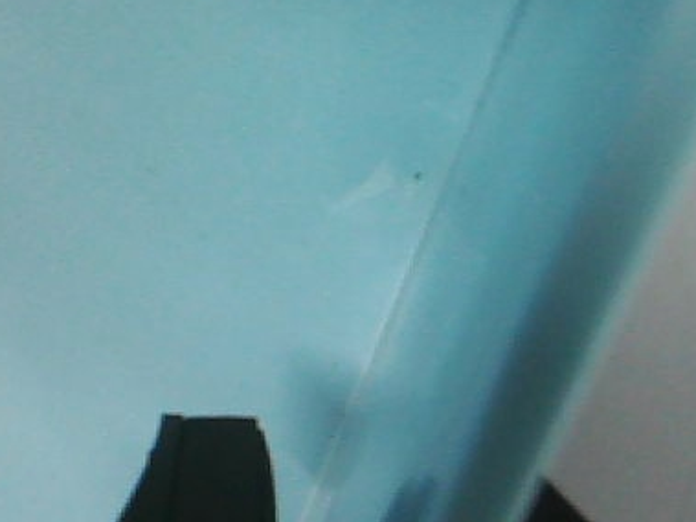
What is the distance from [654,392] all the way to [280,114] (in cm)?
8.1

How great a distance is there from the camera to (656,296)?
15.6 centimetres

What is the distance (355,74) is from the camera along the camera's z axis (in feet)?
0.454

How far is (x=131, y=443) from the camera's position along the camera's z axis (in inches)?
6.40

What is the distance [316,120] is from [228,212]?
0.069 feet

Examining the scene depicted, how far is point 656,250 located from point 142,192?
0.281 feet

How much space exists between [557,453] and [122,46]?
10.1 cm

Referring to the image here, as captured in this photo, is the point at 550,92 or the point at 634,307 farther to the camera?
the point at 634,307

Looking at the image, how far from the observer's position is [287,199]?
0.476ft

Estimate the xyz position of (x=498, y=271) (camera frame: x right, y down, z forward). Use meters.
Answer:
(0.020, 0.001, 0.118)

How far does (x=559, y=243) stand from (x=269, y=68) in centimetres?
5.2

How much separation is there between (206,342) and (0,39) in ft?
0.194

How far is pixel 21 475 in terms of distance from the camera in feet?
0.547

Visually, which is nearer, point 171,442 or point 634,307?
point 171,442

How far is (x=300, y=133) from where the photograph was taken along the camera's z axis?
14.2 centimetres

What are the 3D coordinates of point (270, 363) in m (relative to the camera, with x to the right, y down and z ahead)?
(-0.013, 0.017, 0.154)

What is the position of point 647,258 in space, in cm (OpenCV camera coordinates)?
(5.0, -0.1, 15.3)

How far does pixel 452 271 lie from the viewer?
13.1 cm

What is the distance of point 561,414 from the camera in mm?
161

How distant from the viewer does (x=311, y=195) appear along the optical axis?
0.475ft

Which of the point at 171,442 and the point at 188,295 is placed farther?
the point at 188,295
